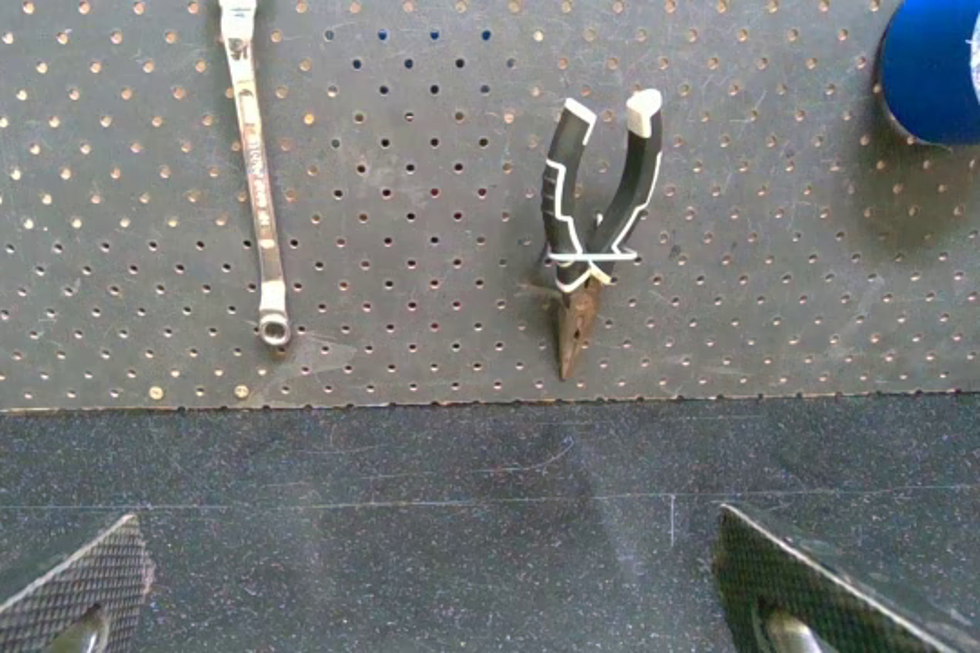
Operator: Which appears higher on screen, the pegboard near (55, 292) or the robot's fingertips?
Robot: the pegboard near (55, 292)
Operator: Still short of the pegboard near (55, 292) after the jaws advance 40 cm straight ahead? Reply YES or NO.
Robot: NO
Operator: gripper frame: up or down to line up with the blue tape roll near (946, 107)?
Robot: up
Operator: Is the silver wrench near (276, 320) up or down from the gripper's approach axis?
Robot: down
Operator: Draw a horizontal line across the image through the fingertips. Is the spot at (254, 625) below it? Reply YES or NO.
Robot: YES
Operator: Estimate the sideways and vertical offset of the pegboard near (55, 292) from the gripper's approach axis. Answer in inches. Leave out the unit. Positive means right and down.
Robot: [-8.7, 2.3]
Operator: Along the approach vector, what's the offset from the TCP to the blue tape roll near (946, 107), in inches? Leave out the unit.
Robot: 9.5
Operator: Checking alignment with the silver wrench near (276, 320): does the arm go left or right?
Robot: left
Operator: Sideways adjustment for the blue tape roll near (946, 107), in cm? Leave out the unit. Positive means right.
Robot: 23.7
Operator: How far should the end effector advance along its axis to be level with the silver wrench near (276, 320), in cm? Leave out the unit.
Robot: 22.1
